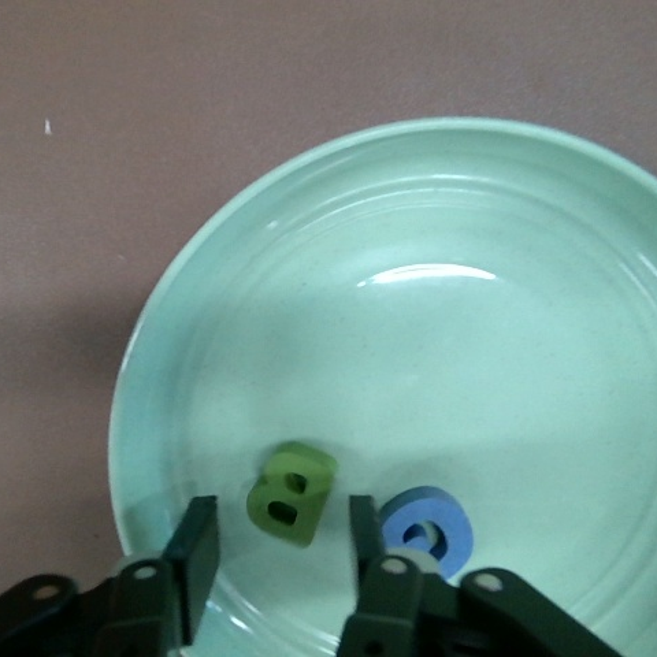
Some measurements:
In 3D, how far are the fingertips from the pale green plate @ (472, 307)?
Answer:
3.6 inches
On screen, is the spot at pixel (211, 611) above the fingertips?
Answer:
no
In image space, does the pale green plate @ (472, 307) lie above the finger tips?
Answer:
yes
